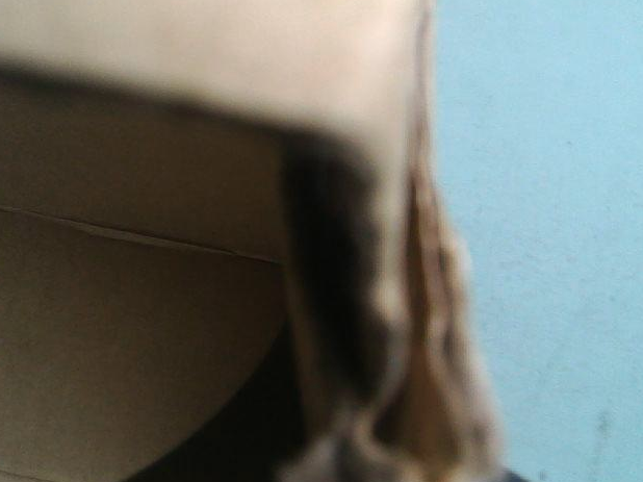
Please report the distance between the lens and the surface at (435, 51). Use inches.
12 inches.
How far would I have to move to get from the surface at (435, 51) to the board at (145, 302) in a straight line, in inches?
9 inches.
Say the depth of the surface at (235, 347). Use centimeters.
22 centimeters.
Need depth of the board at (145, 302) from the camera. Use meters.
0.23 meters.
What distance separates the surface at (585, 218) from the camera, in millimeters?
270 millimeters.
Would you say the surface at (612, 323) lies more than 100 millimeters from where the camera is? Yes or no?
Yes.
